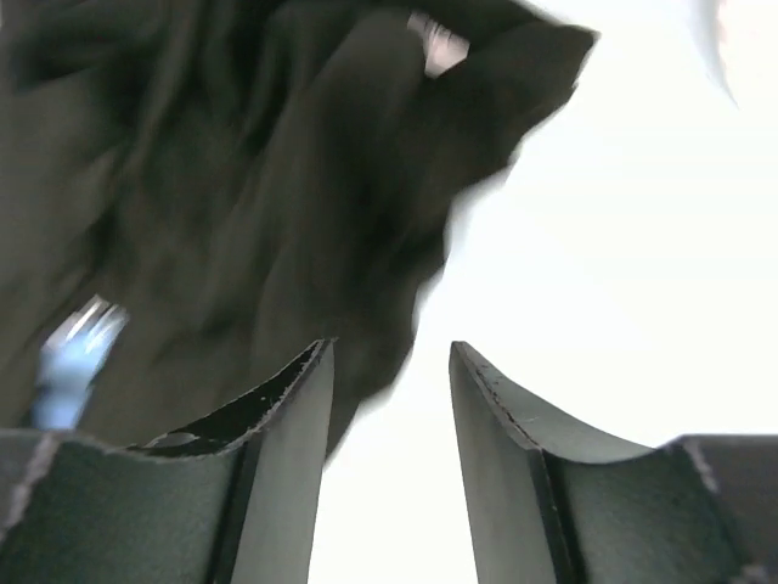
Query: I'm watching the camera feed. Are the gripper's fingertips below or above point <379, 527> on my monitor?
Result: above
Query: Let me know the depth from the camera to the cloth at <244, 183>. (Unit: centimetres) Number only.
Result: 20
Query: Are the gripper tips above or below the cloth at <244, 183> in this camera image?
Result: below
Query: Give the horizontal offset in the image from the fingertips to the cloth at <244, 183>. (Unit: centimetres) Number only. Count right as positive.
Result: -6
